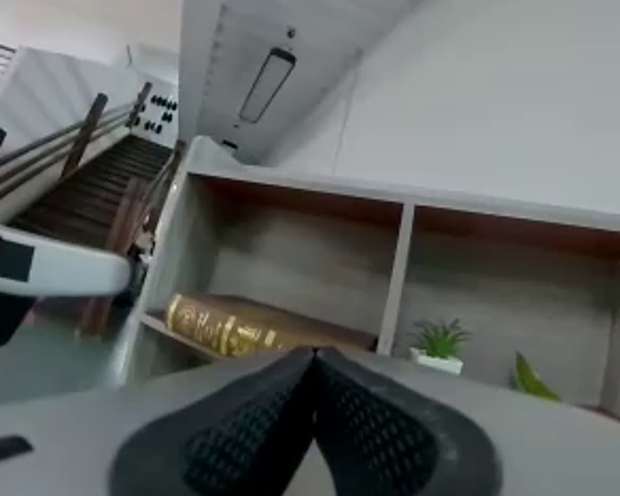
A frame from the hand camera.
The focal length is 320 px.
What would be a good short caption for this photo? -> Gripper facing a shelf near a staircase
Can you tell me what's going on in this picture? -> A gripper with black textured fingers is in front of a shelf unit holding a thick brown and gold book and some greenery, with a staircase in the background.
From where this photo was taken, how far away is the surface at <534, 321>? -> 14.6 in
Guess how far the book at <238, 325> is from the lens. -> 13.0 in
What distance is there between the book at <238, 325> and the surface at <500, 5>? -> 54.1 in
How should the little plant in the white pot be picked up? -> Gently, by its pot
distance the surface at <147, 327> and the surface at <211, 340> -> 5.5 in
